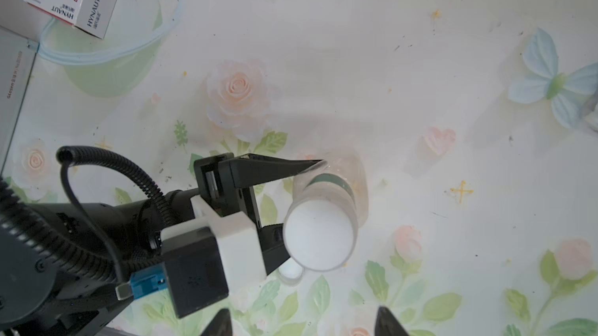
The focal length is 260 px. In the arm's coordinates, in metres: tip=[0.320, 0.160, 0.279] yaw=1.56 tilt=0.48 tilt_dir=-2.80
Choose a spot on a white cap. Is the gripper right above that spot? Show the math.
White cap: at (319, 236)
Where the gripper would land: (319, 270)
Gap right in the image ≈ 0.000 m
Gap up in the image ≈ 0.017 m
Image right, in the arm's axes = (cos(yaw), sin(yaw)) = (cos(1.56), sin(1.56)) = (0.011, 1.000)
Image up, in the arm's axes = (-sin(yaw), cos(yaw)) = (-1.000, 0.011)
Move = gap right × image right + gap up × image up = 0.000 × (0.011, 1.000) + 0.017 × (-1.000, 0.011) = (-0.017, 0.000) m
New position = tip + move = (0.320, 0.160) + (-0.017, 0.000) = (0.303, 0.160) m
Distance to move = √((-0.017)² + 0.000²) = 0.017 m
Lined up (within 0.02 m)? 0.017 < 0.02, so yes
